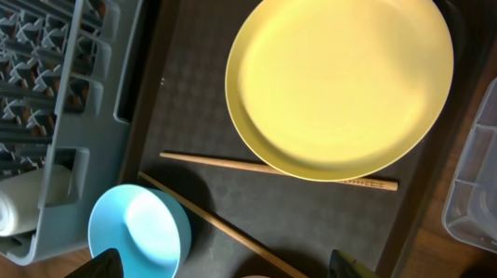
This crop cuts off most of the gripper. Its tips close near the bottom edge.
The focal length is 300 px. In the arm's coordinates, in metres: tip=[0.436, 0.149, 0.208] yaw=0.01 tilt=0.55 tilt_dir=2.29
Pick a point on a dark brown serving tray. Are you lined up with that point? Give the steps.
Dark brown serving tray: pixel (309, 218)
Going straight down, the gripper lands at: (303, 198)
Error right in the image ≈ 0.006 m
Error up in the image ≈ -0.019 m
Image right, in the arm's axes = (cos(yaw), sin(yaw)) = (cos(0.01), sin(0.01)) = (1.000, 0.010)
Image up, in the arm's axes = (-sin(yaw), cos(yaw)) = (-0.010, 1.000)
Move = error right × image right + error up × image up = 0.006 × (1.000, 0.010) + (-0.019) × (-0.010, 1.000) = (0.006, -0.019) m
Goal = tip + move = (0.436, 0.149) + (0.006, -0.019) = (0.442, 0.130) m
Length of the move = √(0.006² + (-0.019)²) = 0.01992 m
Lined up (within 0.02 m)? 0.01992 < 0.02, so yes
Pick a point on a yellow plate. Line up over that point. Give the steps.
Yellow plate: pixel (340, 69)
Going straight down, the gripper lands at: (303, 198)
Error right in the image ≈ 0.032 m
Error up in the image ≈ 0.120 m
Image right, in the arm's axes = (cos(yaw), sin(yaw)) = (cos(0.01), sin(0.01)) = (1.000, 0.010)
Image up, in the arm's axes = (-sin(yaw), cos(yaw)) = (-0.010, 1.000)
Move = error right × image right + error up × image up = 0.032 × (1.000, 0.010) + 0.120 × (-0.010, 1.000) = (0.031, 0.120) m
Goal = tip + move = (0.436, 0.149) + (0.031, 0.120) = (0.467, 0.269) m
Length of the move = √(0.031² + 0.120²) = 0.124 m
Already lined up (within 0.02 m)? 0.124 ≥ 0.02, so no
